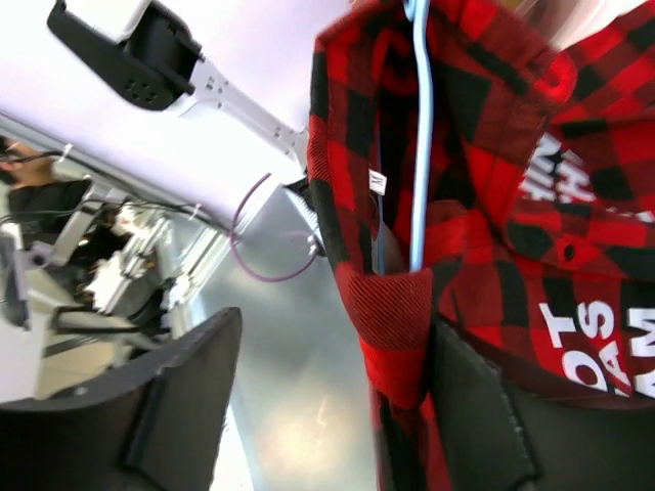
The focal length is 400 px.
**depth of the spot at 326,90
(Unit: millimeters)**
130 mm

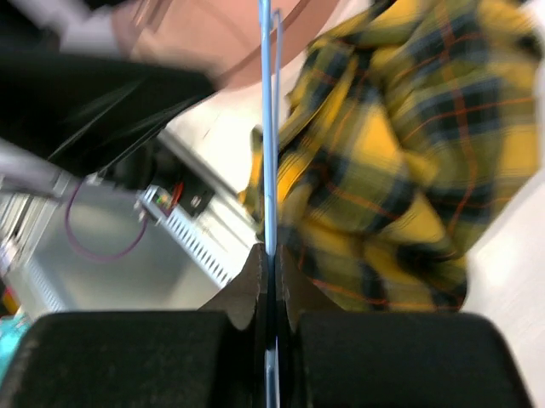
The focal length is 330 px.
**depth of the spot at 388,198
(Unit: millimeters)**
316 mm

